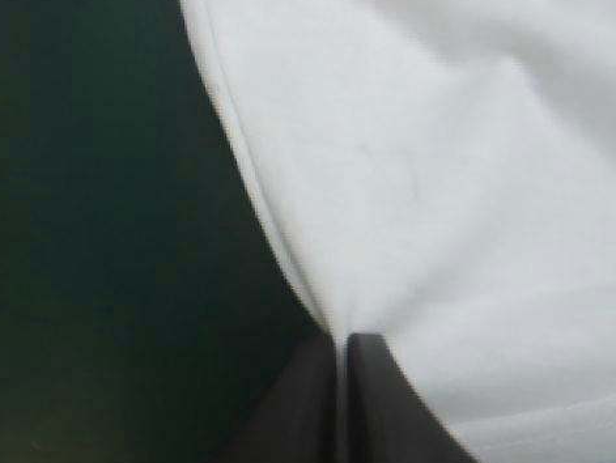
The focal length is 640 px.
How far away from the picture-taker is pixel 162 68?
0.185 metres

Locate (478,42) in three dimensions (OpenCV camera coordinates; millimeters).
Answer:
(49, -54, 181)

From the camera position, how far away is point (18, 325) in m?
0.178

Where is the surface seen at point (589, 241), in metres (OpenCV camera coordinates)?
(0.078, 0.003, 0.177)

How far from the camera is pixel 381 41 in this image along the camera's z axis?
18.3 centimetres

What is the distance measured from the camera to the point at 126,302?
0.584 ft

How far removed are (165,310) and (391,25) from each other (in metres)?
0.102

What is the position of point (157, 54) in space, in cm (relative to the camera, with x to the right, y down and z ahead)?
(-4.3, -5.1, 18.5)

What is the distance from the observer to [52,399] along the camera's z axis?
0.576 feet

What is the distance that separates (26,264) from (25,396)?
0.035m

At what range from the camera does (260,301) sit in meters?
0.176

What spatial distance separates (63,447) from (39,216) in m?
0.061

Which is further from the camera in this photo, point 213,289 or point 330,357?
point 213,289

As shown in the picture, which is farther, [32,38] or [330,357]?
[32,38]

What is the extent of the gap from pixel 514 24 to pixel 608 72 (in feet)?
0.098

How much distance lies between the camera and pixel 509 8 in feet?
0.594

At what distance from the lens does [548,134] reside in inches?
7.11

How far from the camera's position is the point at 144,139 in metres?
0.183

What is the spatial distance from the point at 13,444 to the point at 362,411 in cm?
12.2

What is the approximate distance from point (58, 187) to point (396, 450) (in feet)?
0.445

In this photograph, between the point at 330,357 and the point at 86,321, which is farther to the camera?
the point at 86,321
